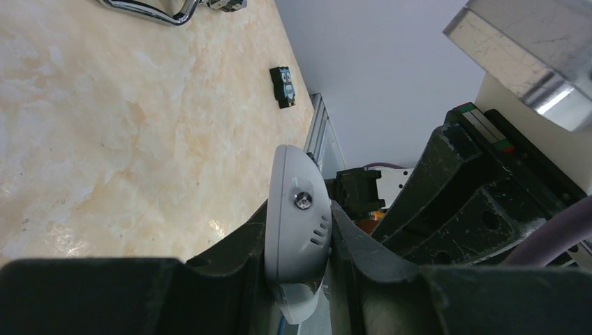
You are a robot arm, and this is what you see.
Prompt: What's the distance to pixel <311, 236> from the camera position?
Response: 9.3 centimetres

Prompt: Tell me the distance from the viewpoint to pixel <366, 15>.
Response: 60.3 centimetres

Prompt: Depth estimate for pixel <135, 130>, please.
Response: 24.7 centimetres

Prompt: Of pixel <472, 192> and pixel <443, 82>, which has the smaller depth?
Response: pixel <472, 192>

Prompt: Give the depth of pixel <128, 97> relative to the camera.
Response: 24.5 centimetres

